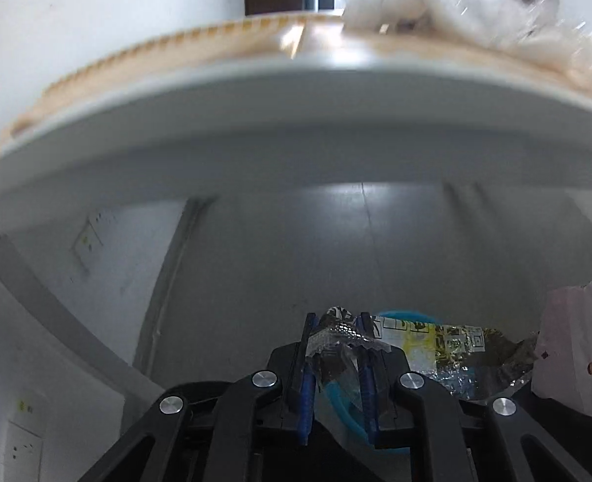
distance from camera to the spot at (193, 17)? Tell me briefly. The camera sees the spot at (193, 17) at a depth of 103.1 centimetres.
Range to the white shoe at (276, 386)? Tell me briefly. I don't see any white shoe in this image.
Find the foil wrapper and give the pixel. (455, 349)
